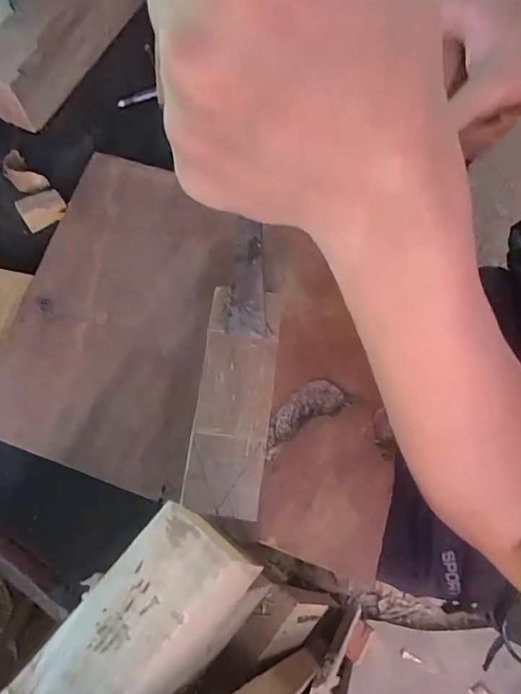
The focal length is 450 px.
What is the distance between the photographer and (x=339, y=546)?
24.4 cm

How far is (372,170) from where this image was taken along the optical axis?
146mm

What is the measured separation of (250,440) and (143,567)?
0.088 meters

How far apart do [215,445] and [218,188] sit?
133mm

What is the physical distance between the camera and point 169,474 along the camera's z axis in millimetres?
257

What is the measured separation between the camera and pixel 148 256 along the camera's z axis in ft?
1.026

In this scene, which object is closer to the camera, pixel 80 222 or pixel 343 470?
pixel 343 470

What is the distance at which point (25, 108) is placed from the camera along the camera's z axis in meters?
0.360

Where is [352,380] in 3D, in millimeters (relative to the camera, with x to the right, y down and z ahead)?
(58, 23, 284)

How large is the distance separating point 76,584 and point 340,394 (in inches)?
7.86

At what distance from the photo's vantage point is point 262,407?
24.5 centimetres

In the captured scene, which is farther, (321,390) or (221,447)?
(321,390)

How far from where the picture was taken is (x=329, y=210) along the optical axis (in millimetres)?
159

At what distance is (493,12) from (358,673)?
0.950 m

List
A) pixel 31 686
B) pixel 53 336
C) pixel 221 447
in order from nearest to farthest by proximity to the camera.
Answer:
pixel 31 686 < pixel 221 447 < pixel 53 336

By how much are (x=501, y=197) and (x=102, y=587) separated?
1407 mm

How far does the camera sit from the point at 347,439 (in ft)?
0.881

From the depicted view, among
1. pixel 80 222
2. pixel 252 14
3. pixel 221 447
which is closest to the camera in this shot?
pixel 252 14

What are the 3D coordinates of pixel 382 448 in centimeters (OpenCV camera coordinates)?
(7.4, 6.3, 26.7)

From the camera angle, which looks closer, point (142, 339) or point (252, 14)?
point (252, 14)

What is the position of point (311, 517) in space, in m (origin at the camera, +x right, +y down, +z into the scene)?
(0.030, 0.100, 0.251)

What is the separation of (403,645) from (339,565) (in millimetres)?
768

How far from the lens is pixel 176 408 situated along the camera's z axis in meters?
0.271
